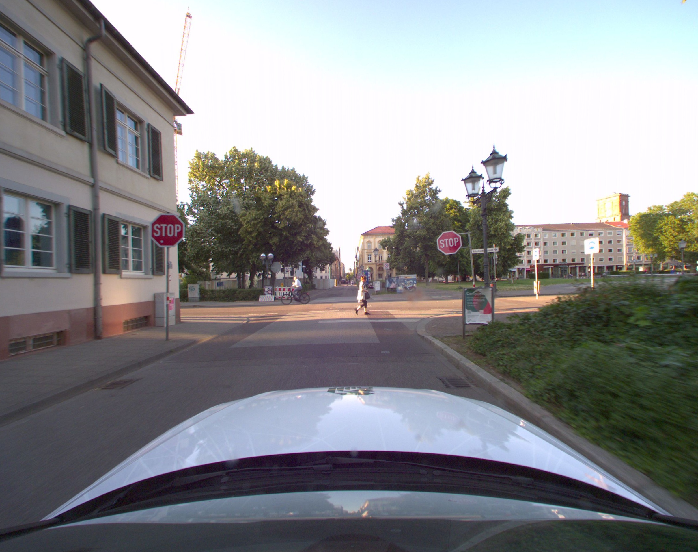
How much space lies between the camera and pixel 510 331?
5.21 meters

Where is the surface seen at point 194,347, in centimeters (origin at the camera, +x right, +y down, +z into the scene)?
(-403, 182, 721)

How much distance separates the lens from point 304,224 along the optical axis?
26397mm

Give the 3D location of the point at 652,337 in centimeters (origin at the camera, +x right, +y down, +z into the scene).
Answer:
(397, 79, 367)

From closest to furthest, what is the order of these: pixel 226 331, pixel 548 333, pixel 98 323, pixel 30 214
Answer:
pixel 548 333 < pixel 30 214 < pixel 98 323 < pixel 226 331

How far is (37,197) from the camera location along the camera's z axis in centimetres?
608

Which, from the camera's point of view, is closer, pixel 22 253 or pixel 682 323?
pixel 682 323

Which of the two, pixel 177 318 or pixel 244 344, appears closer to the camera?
pixel 244 344

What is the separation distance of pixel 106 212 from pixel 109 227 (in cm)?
41

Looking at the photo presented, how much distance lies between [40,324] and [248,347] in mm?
4339

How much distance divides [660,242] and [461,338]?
361 feet

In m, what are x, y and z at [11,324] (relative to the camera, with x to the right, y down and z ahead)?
(-6.66, 0.95, 5.45)

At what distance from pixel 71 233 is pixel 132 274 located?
90.8 inches

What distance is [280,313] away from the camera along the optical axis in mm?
13685

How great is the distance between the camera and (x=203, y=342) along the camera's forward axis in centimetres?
777

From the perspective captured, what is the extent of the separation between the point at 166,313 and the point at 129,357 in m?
4.37

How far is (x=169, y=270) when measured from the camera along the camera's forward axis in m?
10.4

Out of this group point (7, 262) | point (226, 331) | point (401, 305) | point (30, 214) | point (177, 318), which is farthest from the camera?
point (401, 305)

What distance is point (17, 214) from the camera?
5811mm

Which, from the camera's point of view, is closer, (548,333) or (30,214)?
(548,333)

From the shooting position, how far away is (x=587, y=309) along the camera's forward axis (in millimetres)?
4516

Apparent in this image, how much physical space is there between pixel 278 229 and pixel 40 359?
78.7 ft

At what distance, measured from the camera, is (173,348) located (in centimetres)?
704
